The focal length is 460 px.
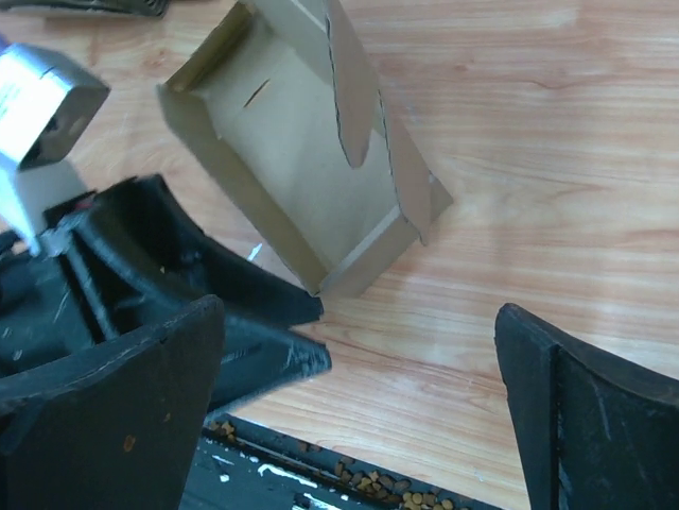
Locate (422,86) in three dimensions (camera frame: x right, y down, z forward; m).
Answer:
(0.057, -0.114, 0.304)

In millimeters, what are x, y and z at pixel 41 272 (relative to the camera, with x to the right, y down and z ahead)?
(-115, 7, 186)

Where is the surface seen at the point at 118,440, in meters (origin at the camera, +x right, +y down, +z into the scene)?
(-0.043, 0.036, 0.091)

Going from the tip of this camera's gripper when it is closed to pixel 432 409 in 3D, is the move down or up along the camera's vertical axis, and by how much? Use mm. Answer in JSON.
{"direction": "down", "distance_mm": 76}

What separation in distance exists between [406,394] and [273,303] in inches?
3.93

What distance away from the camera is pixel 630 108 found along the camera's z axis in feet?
0.81

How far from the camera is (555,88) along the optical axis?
0.27 m

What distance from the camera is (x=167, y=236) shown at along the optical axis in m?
0.24

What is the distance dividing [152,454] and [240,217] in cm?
26.1

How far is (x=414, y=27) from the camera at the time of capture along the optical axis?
0.31 metres

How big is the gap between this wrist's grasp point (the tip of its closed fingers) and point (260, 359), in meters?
0.08

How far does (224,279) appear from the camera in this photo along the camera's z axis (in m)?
0.25

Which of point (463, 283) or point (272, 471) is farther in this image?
point (272, 471)

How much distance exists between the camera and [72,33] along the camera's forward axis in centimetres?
47.8

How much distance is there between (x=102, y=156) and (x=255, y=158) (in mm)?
169

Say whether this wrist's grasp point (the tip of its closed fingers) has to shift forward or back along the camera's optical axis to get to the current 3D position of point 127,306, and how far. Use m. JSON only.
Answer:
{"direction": "forward", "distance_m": 0.034}

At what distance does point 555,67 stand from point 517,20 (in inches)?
1.68

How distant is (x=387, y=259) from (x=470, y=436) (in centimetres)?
11.5

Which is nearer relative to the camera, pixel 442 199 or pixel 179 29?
pixel 442 199

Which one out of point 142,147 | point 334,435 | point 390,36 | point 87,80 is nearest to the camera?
point 87,80

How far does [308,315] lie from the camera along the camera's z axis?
26.8cm

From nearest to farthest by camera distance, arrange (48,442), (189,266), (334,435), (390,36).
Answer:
(48,442) → (189,266) → (334,435) → (390,36)

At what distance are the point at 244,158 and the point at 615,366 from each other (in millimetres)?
318

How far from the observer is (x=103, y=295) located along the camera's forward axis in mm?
180

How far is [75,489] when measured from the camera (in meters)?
0.08

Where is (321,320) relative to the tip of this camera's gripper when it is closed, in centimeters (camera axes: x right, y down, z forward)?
(-1.8, 2.7, 16.2)
